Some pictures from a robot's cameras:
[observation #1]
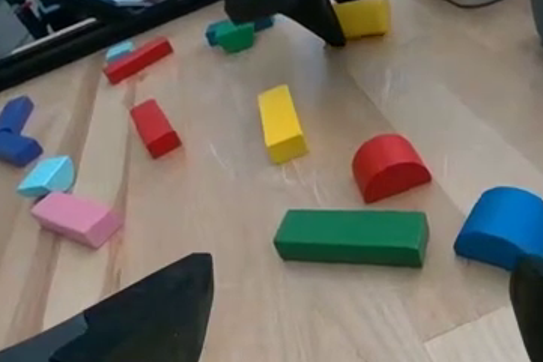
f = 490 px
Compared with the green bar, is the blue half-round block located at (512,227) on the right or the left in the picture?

Right.

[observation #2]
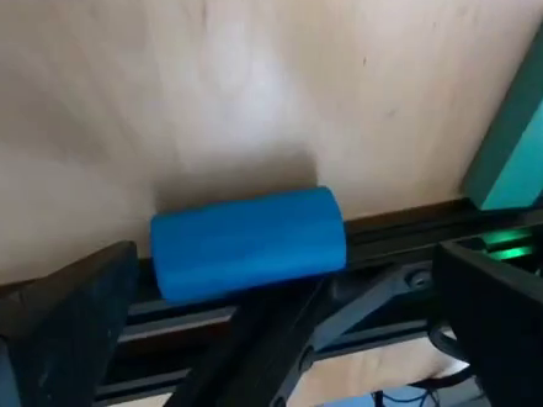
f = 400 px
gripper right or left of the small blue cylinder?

Right.

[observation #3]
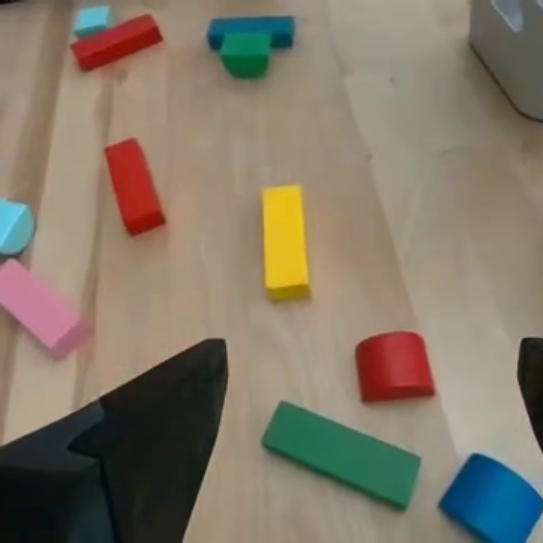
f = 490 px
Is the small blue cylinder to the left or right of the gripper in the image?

Right.

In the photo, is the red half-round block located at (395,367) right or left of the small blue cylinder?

Left.

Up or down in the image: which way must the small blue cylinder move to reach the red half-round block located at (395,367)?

Up.

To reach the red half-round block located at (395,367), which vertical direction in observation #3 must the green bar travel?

Up.

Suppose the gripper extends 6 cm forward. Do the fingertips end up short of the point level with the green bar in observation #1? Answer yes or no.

Yes.

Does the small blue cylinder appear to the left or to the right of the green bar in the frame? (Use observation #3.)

Right.

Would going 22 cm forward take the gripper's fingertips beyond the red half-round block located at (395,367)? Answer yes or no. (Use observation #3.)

Yes.

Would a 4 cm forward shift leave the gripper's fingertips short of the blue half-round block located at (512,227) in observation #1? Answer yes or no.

Yes.

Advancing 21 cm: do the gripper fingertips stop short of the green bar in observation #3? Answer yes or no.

No.

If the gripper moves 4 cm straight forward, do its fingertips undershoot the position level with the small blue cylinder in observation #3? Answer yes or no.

Yes.

